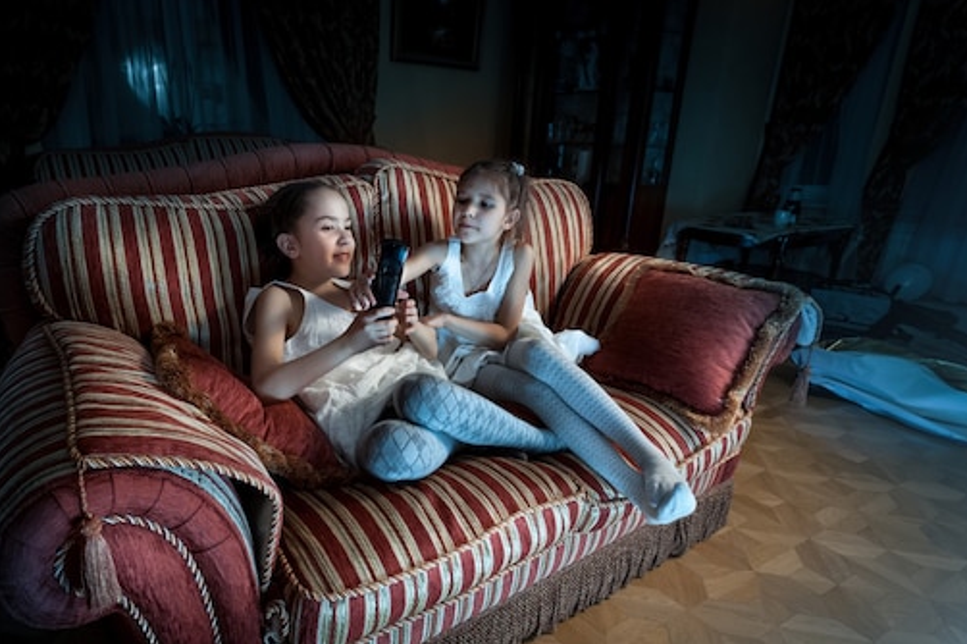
Kindly provide the distance between the rolled sofa arm seen at 130,523 and the decorative tassel seen at 97,565. (Unit: centimeters) Leave out the unit.
8.2
Could you tell me the width of the decorative tassel seen at 97,565 (centimeters)? Leave out the unit.
4.8
How big is the decorative tassel seen at 97,565 along its longest side (centimeters)? Leave out the unit.
13.4
What distance is the rolled sofa arm seen at 130,523 from the camera at (centimeters)? Leave out the unit.
117.2
